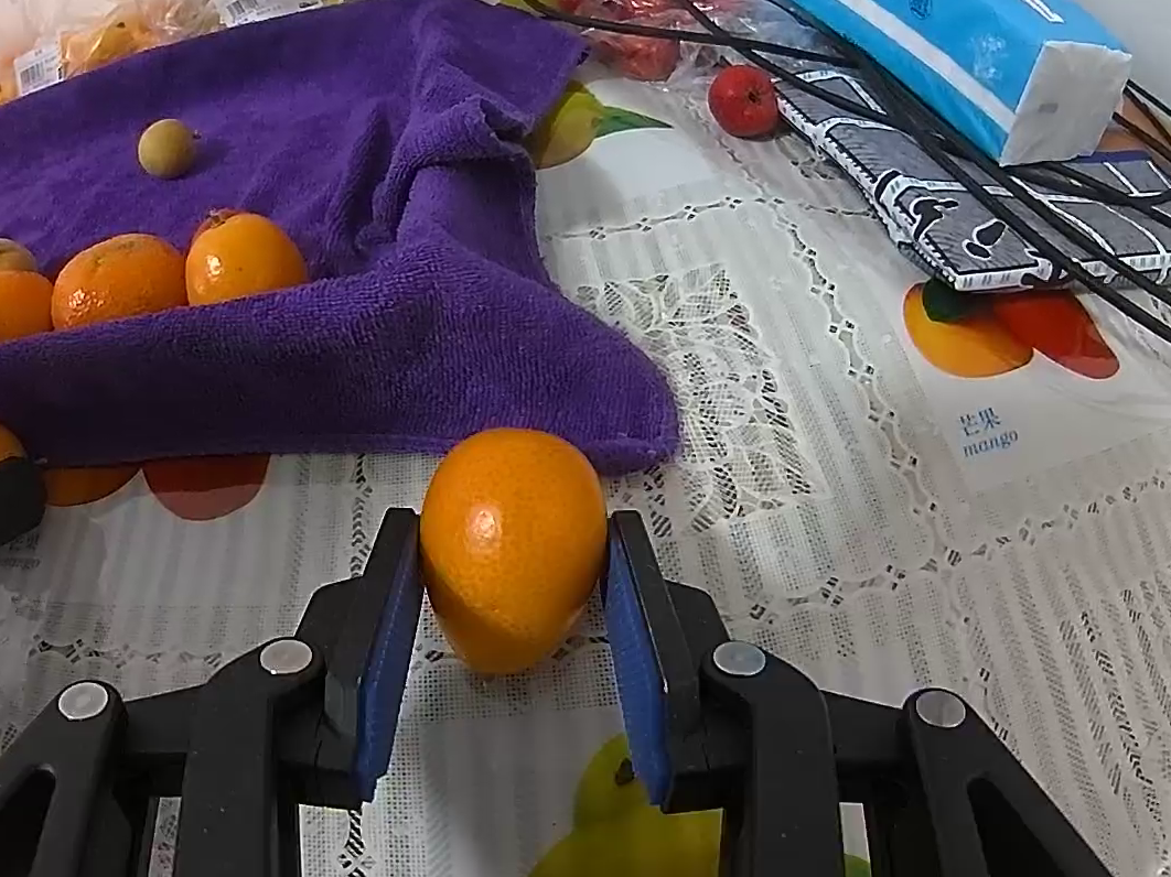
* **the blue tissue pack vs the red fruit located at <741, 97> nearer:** the blue tissue pack
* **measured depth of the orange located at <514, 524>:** 102 mm
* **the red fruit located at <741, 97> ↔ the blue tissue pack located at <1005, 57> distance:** 100 mm
